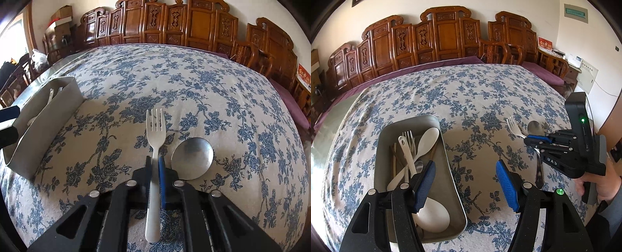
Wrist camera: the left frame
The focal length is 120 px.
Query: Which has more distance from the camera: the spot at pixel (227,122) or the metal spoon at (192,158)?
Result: the spot at pixel (227,122)
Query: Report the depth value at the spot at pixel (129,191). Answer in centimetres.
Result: 7.0 centimetres
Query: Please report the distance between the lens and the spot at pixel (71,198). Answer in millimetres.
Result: 99 millimetres
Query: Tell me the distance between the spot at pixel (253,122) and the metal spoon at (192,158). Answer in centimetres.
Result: 15.3 centimetres
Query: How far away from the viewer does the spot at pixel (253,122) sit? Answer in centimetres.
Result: 16.4 centimetres
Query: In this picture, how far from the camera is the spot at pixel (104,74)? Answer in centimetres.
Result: 27.4 centimetres
